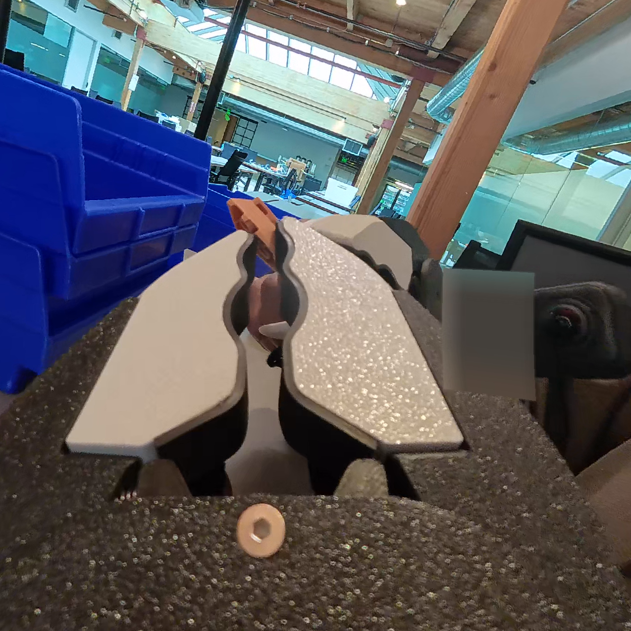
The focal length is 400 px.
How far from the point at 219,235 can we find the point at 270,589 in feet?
2.525

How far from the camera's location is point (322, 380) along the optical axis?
7.7cm

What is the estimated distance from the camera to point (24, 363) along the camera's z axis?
0.716 feet

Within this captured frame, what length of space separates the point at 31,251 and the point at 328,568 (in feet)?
0.687

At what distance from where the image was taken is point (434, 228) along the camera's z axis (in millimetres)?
1703

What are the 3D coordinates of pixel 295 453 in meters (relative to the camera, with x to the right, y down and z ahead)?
(-0.017, 0.096, 0.307)

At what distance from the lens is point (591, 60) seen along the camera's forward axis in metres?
3.713

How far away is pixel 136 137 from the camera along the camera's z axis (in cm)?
35.7

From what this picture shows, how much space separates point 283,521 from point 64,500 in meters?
0.031

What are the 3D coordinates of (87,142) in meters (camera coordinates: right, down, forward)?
(-0.230, -0.176, 0.357)

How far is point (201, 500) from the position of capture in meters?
0.055

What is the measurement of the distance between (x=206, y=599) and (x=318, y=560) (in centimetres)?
1.3

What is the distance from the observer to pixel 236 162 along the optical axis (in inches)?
168.73

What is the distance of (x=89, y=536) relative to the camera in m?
0.050

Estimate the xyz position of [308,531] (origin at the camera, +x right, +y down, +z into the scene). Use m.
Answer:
(-0.001, 0.026, 0.054)

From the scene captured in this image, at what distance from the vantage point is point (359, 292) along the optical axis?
0.321 feet

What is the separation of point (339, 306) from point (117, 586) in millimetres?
63
